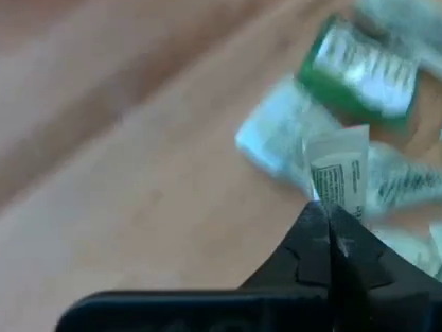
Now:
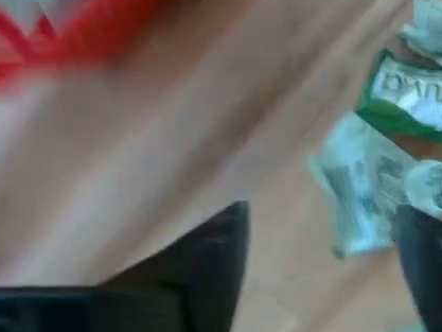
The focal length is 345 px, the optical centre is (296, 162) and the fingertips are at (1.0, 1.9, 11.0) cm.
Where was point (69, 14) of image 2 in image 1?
out of view
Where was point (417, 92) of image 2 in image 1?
[365, 67]
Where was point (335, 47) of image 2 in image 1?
[279, 1]
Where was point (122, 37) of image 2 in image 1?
out of view
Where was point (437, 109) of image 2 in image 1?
[385, 89]
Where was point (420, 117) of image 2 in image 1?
[367, 94]
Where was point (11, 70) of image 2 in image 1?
out of view
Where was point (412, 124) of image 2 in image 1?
[358, 101]
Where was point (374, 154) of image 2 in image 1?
[314, 130]
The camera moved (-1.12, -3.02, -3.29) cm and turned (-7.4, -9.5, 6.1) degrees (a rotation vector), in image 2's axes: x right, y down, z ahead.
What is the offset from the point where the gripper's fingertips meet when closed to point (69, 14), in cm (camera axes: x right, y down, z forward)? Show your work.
Match in image 1: out of view, so can't triangulate
Estimated depth ≈ 12.7 cm
Right of the camera ≈ -8.5 cm
Down from the camera ≈ -5.6 cm
Offset = (right, down, depth) − fingertips = (-8.5, -5.6, 12.7) − (1.0, 1.9, 11.0) = (-9.5, -7.5, 1.7) cm
Between the fingers? no
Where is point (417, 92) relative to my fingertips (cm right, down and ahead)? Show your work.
Match in image 1: (365, 67)
Lens distortion: small
Without the rotation = (365, 67) rotated by (7.4, 9.5, -6.1) degrees = (418, 0)
Disparity in y = 0 − 92 = -92 px
Pixels from centre = 0 − 162 = -162 px
Depth = (focal length × move down − pixels from centre × move ahead) / disparity = (345 × (-3.02) − (-162) × (-3.29)) / (-92) = (-1041.9 − 532.98) / (-92) = -1574.88 / (-92) = 17.1 cm
Right of the camera = (x − centre x) × depth / focal length = (417 − 296) × 17.1 / 345 = 6.0 cm
Down from the camera = (y − centre y) × depth / focal length = (92 − 162) × 17.1 / 345 = -3.5 cm
Offset = (right, down, depth) − fingertips = (6.0, -3.5, 17.1) − (1.0, 1.9, 11.0) = (5.0, -5.4, 6.1) cm
Between the fingers? no
